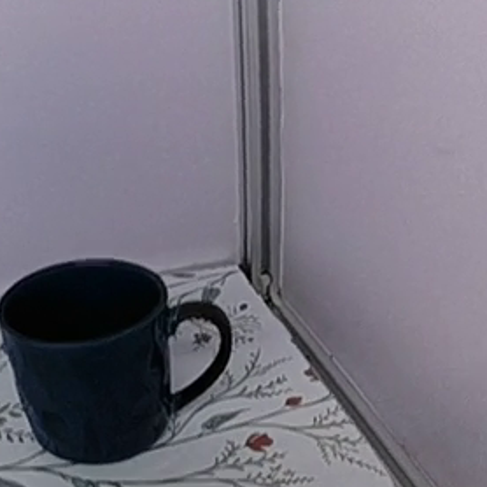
[request] Is the dark blue mug seen at (90, 356)'s width bigger than 6 cm?
A: No
B: Yes
[reply] B
[request] Estimate how far from the lens the dark blue mug seen at (90, 356) is.
A: 41.2 cm
B: 27.2 cm
[reply] B
